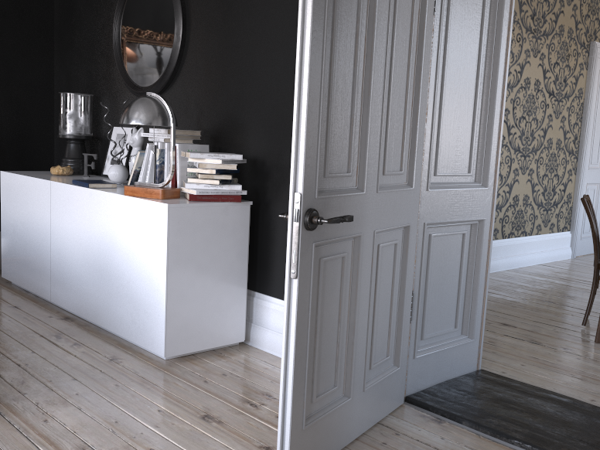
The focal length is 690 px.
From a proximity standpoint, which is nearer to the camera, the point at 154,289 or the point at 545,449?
the point at 545,449

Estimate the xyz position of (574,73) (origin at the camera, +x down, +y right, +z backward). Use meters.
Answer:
(-1.70, 3.10, -7.70)

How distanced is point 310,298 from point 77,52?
4.15m

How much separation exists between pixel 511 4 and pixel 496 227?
371 cm

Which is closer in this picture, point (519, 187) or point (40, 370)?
point (40, 370)

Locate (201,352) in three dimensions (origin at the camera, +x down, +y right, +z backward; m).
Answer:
(0.74, -0.57, -3.99)

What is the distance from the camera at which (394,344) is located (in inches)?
126

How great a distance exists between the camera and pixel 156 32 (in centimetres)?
477

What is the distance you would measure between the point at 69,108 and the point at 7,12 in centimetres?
118

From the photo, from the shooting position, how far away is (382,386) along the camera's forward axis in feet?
10.1

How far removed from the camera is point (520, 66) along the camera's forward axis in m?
6.91

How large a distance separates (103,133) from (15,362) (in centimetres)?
231

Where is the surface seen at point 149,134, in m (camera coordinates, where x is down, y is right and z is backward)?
(-0.56, -0.93, -4.27)

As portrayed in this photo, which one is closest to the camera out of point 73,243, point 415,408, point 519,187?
point 415,408

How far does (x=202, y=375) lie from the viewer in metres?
3.61

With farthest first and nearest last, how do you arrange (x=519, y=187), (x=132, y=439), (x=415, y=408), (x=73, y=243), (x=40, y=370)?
1. (x=519, y=187)
2. (x=73, y=243)
3. (x=40, y=370)
4. (x=415, y=408)
5. (x=132, y=439)

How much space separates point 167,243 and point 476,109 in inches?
69.7

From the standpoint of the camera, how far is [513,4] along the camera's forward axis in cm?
359

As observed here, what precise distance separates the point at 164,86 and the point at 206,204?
133 centimetres

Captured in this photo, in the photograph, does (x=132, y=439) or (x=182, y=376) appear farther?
(x=182, y=376)

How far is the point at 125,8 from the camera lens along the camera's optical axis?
5.06 metres

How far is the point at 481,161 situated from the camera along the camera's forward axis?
11.9ft

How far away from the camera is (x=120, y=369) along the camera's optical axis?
3.64 metres
